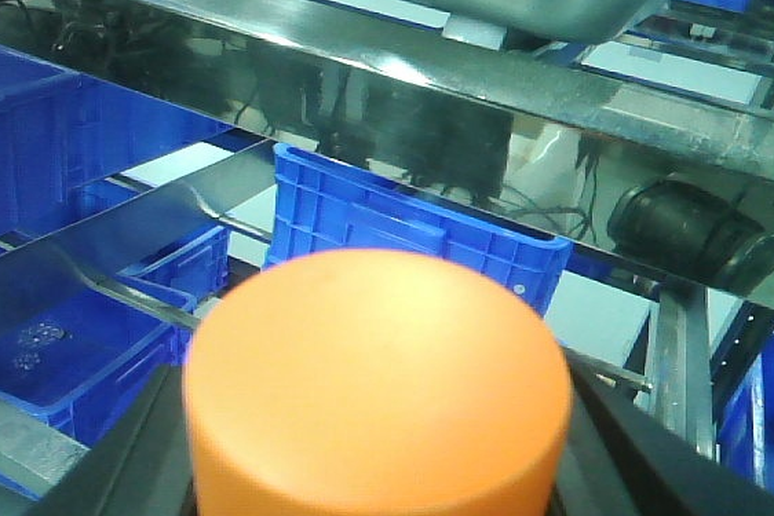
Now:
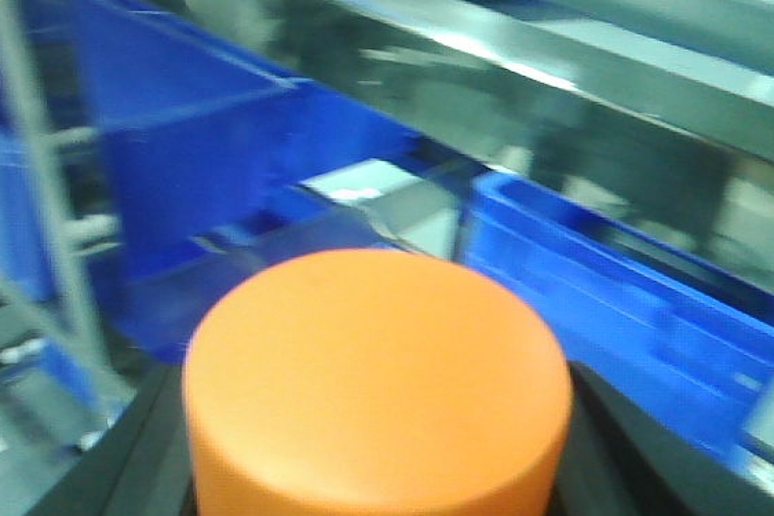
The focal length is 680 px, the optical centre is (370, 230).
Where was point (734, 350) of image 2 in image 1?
[504, 263]
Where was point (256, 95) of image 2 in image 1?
[31, 86]
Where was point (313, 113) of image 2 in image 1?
[107, 99]
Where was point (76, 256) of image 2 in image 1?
out of view
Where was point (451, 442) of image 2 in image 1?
moved
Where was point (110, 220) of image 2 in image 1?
out of view
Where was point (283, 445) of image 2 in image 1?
moved
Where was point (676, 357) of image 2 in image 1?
hidden
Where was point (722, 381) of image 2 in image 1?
hidden
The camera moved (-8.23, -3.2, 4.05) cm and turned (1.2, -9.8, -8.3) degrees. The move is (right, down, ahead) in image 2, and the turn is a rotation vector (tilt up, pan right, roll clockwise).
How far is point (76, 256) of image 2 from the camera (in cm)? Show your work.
In image 1: out of view, so can't triangulate
Estimated depth: about 54.8 cm
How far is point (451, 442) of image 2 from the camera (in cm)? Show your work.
In image 1: it moved, so can't triangulate
Estimated depth: about 7.5 cm
